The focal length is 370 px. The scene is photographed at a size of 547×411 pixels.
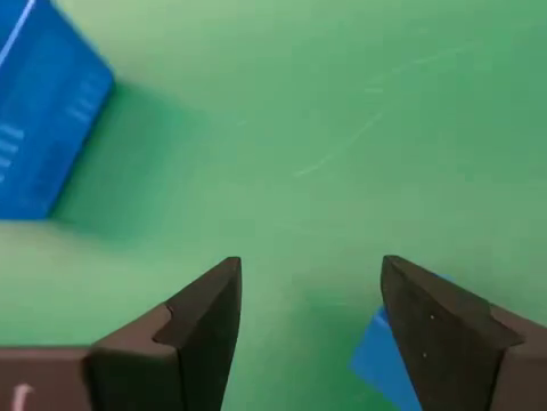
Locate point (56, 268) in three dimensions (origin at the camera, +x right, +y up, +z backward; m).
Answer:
(-0.110, -0.032, -0.184)

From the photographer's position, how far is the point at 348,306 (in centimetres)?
12.5

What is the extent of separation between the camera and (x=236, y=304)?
93 millimetres

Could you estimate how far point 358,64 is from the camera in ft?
0.481

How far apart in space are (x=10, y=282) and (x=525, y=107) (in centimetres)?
24.7

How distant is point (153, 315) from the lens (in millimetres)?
68

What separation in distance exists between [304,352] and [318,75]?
0.353 feet

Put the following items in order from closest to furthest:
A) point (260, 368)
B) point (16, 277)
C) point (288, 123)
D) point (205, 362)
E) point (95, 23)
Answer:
point (205, 362)
point (260, 368)
point (288, 123)
point (16, 277)
point (95, 23)

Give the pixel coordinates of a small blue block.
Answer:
(393, 360)

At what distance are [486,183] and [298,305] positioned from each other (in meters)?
0.075

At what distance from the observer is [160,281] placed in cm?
15.8

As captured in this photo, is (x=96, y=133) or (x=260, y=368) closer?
(x=260, y=368)

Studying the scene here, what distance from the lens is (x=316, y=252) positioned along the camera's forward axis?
134mm

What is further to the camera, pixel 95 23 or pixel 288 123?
pixel 95 23

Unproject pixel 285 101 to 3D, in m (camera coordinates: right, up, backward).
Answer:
(0.005, 0.044, -0.156)

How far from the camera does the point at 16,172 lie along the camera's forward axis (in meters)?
0.166

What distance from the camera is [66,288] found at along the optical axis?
0.586 ft

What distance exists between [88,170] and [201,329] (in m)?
0.158
